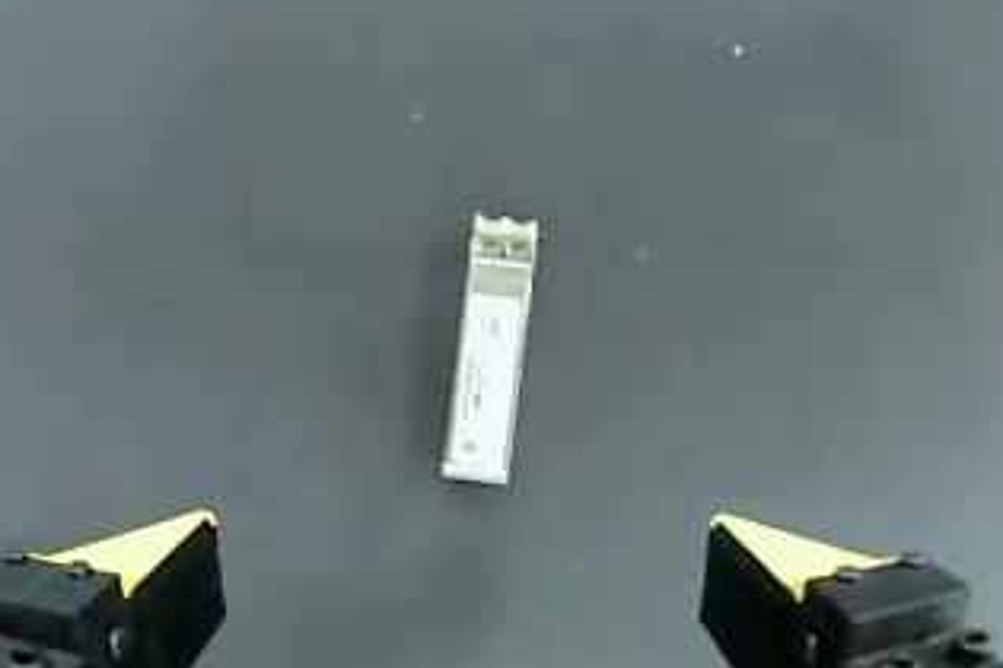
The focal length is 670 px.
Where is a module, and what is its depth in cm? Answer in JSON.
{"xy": [491, 345], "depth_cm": 13.8}
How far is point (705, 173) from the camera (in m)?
0.15
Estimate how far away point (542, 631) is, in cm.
13.3
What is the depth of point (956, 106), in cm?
14.8
